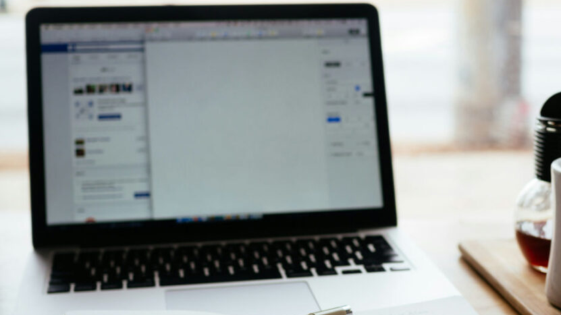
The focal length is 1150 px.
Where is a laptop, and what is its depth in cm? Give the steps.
Pixel: (210, 165)
Edge pixels: (30, 149), (390, 177)
Size in pixels = √((390 − 30)² + (177 − 149)²) = 361 px
Real size ≈ 30.8 cm
Distance = focal length × real size / size in pixels = 1150 × 30.8 / 361 = 98.1 cm
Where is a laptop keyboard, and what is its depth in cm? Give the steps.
Pixel: (221, 264)
Edge pixels: (50, 273), (398, 254)
Size in pixels = √((398 − 50)² + (273 − 254)²) = 349 px
Real size ≈ 28.1 cm
Distance = focal length × real size / size in pixels = 1150 × 28.1 / 349 = 92.6 cm
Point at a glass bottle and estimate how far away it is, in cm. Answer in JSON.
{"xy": [553, 144], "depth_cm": 90.5}
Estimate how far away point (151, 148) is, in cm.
97.9
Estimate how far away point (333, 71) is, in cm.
101.4
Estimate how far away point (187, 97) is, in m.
0.99
